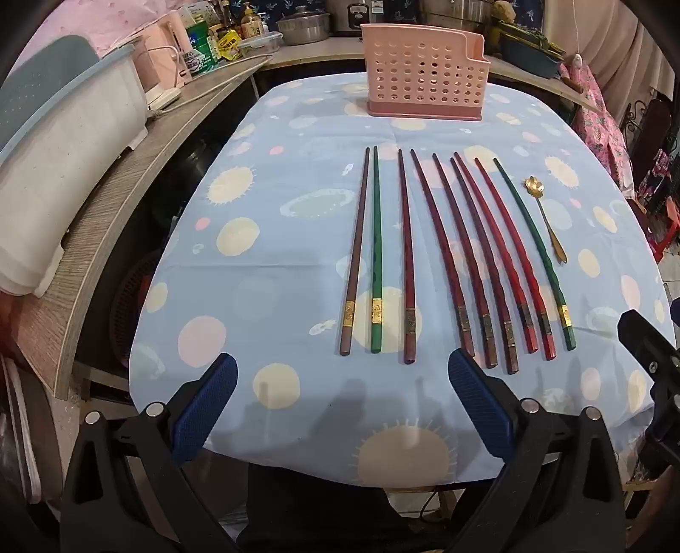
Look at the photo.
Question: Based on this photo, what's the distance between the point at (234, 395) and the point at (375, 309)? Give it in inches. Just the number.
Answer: 4.9

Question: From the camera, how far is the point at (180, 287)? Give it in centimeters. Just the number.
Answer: 22.3

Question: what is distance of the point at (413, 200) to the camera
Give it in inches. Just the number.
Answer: 9.5

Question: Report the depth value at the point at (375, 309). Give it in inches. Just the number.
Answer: 7.4

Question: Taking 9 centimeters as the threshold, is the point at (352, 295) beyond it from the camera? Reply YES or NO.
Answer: YES

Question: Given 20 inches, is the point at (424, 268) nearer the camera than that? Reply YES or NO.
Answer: YES

